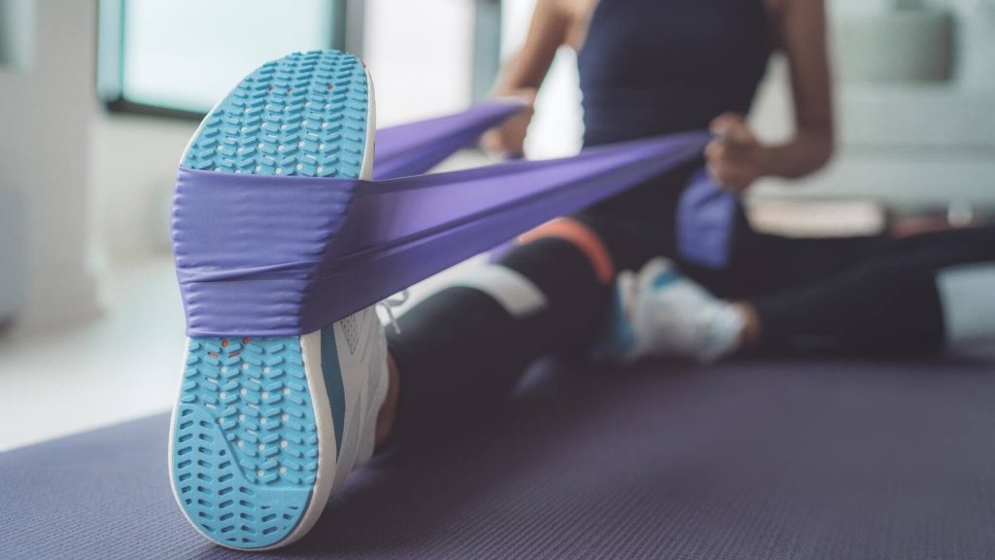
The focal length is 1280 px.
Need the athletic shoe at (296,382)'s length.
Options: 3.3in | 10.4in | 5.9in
10.4in
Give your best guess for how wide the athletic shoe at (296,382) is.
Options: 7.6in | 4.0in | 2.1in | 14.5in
4.0in
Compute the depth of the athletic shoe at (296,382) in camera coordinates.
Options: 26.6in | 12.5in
26.6in
